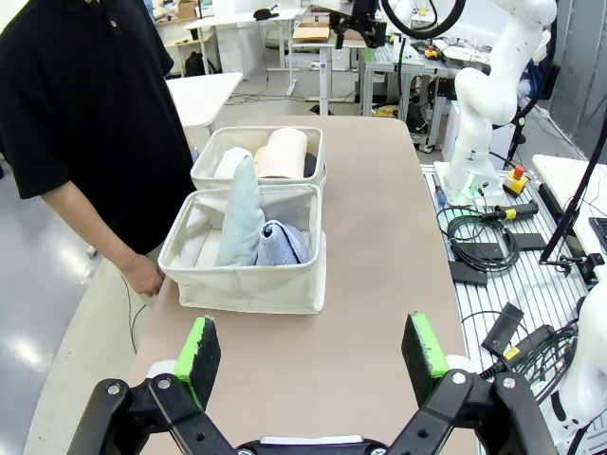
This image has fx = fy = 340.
Tell me how far into the scene the spot at pixel x=143, y=262 sits, measured from the camera. Measure in millimetres.
Answer: 769 mm
how far is the spot at pixel x=440, y=246 from the spot at pixel x=193, y=56 in real life
Measure in millimetres.
Answer: 3994 mm
Give me the depth of the spot at pixel x=440, y=246. Measure in millimetres.
Answer: 718 mm
Need depth of the spot at pixel x=287, y=410 from the camera. Measure in millimetres.
Answer: 492 mm
Which one is closer to the lens, the spot at pixel x=193, y=56 or the spot at pixel x=290, y=148, in this image?
Answer: the spot at pixel x=290, y=148
What's the depth of the spot at pixel x=444, y=307 in this frame? Measure in millimetres.
Answer: 610 mm
